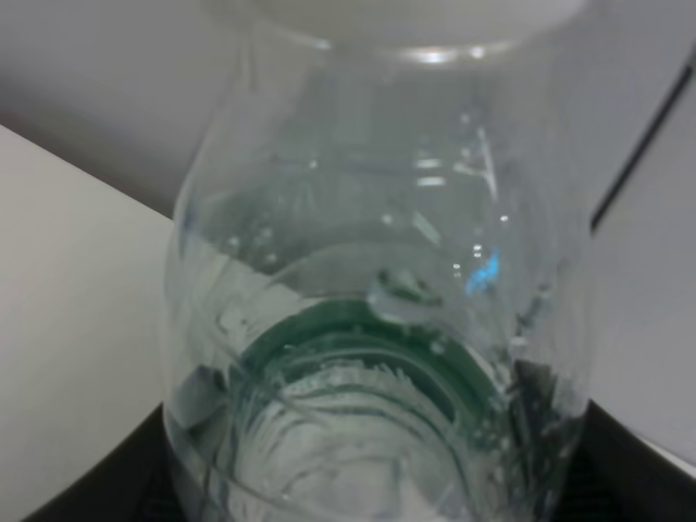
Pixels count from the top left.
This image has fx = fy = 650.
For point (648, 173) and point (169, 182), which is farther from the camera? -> Point (169, 182)
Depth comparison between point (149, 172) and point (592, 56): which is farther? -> Point (149, 172)
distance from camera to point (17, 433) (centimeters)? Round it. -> Roughly 24 cm
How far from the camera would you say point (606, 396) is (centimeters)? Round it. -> Roughly 33 cm
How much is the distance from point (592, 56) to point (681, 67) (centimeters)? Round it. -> Roughly 3 cm
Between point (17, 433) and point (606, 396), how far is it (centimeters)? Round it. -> Roughly 26 cm
